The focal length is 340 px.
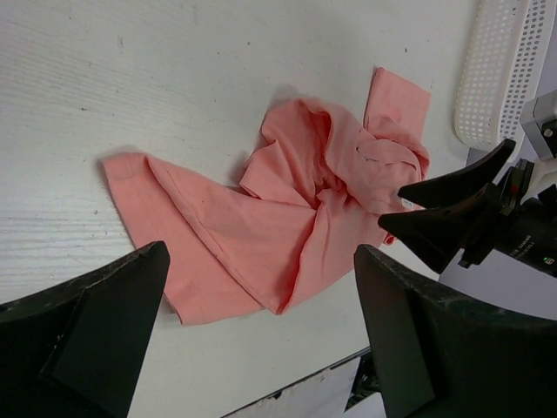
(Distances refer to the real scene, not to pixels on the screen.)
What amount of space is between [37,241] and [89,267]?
0.039m

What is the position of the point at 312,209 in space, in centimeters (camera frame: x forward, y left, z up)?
(35.3, -4.2, 0.3)

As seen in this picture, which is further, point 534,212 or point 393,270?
point 534,212

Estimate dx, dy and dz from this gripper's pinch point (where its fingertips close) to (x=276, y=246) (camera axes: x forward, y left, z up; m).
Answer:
(0.189, -0.010, -0.016)

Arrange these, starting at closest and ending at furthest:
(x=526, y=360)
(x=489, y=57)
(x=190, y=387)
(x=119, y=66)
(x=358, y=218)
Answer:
(x=526, y=360) < (x=119, y=66) < (x=190, y=387) < (x=358, y=218) < (x=489, y=57)

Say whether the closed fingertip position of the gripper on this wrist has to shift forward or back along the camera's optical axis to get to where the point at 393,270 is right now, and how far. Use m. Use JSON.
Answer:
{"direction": "back", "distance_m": 0.042}

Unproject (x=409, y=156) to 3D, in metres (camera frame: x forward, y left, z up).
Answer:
(0.449, -0.181, 0.074)

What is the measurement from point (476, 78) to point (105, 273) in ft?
2.341

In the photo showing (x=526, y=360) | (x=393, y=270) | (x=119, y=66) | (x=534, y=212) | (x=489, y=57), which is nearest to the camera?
(x=526, y=360)

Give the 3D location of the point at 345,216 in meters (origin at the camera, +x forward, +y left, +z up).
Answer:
(0.376, -0.081, -0.004)

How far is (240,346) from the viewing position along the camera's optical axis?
0.373 m

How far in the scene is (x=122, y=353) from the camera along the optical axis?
0.107 meters

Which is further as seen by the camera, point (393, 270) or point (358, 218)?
point (358, 218)

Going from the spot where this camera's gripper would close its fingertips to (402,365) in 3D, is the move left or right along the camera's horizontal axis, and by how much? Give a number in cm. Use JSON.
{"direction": "right", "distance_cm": 4.1}

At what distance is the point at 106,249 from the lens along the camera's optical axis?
24.9 cm

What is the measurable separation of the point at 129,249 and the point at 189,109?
0.119 m

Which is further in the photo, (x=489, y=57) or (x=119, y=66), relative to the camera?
(x=489, y=57)

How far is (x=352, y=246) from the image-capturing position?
1.319ft

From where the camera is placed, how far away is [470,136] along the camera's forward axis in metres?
0.654

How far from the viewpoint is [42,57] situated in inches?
7.82

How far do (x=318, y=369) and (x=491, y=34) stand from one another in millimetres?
645

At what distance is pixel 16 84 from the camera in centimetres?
19.3

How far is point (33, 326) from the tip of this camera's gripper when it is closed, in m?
0.092

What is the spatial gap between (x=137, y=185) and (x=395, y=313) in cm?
20.9

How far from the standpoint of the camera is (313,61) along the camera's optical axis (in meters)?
0.357

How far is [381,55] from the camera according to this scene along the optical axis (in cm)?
44.2
